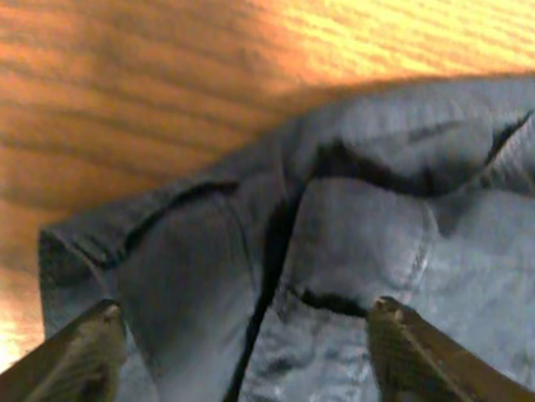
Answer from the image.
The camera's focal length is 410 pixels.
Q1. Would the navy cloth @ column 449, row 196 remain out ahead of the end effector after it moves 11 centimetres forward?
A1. no

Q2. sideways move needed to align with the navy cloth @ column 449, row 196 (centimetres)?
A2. 8.7 centimetres right

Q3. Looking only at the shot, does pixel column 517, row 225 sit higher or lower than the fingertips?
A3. higher

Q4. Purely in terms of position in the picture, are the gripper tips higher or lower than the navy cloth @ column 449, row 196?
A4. lower

